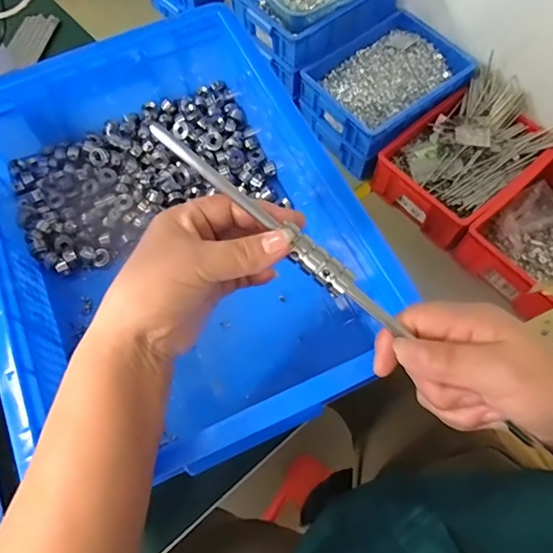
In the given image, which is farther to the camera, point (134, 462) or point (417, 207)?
point (417, 207)

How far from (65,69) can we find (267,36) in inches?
42.51

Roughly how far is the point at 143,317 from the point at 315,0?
1394 millimetres

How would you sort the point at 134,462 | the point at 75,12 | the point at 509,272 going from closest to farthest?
the point at 134,462
the point at 509,272
the point at 75,12

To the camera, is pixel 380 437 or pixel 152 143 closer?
pixel 152 143

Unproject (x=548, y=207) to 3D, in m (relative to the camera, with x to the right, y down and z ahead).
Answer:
(0.760, -0.193, 1.354)

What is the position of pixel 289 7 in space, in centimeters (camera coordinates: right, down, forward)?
(3.6, -77.1, 134.6)

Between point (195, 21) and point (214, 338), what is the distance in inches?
12.94

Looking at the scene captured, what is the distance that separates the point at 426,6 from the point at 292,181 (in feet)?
4.472

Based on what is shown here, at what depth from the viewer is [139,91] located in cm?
52.8

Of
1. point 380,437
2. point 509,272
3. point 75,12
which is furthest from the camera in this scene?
point 75,12

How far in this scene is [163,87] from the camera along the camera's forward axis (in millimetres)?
536

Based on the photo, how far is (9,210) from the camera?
45.7 centimetres

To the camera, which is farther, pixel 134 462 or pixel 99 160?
pixel 99 160

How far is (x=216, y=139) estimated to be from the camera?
19.95 inches

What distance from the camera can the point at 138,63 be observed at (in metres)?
0.503

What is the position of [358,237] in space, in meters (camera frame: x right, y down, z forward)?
(0.064, -0.031, 0.370)

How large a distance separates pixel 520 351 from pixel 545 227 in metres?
1.279

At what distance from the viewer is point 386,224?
146.1 cm

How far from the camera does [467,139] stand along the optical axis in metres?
1.350

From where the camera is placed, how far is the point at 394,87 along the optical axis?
4.545ft

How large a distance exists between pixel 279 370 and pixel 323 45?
47.92 inches

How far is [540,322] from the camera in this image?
939 millimetres
